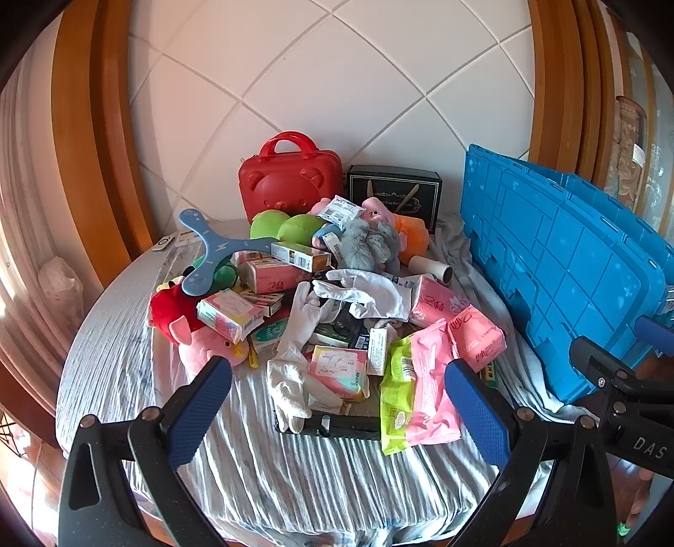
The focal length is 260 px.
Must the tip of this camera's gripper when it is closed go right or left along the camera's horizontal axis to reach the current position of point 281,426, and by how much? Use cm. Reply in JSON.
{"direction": "left", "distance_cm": 6.5}

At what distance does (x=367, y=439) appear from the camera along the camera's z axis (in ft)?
0.93

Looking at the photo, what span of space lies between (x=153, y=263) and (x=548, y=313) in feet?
3.10

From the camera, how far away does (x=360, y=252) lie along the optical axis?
1.414ft

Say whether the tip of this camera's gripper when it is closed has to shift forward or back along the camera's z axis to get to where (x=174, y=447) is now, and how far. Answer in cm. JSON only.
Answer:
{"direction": "back", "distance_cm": 7.3}

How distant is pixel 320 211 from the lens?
591mm

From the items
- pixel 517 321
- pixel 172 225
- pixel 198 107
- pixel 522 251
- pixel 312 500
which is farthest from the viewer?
pixel 172 225

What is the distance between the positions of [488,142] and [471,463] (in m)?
0.96

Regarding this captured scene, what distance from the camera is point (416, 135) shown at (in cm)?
71.0

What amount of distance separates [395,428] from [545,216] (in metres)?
0.36

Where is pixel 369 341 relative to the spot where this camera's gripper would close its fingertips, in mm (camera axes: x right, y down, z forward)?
(47, 46, 236)

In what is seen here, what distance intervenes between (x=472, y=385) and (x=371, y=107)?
81.6cm

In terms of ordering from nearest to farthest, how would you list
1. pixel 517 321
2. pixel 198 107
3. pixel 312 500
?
pixel 312 500 → pixel 517 321 → pixel 198 107

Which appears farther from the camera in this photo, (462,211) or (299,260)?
(462,211)

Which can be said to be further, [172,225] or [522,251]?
[172,225]

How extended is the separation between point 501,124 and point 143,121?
4.107ft

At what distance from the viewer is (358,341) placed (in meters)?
0.39

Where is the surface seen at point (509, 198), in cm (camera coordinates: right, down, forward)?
(30.8, -15.6, 37.0)

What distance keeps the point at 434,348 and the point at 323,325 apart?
0.18 meters

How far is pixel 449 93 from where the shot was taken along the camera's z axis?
2.016 ft

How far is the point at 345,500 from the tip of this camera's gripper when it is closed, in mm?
235

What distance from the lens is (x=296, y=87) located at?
59.6 cm

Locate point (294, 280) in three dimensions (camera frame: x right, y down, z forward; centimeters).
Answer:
(-7.7, -1.0, 46.8)

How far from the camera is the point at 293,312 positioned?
1.356 ft

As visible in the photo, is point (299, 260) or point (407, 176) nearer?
point (299, 260)

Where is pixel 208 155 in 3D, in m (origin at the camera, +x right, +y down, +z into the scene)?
(-0.414, -0.418, 0.686)

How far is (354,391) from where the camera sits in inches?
12.36
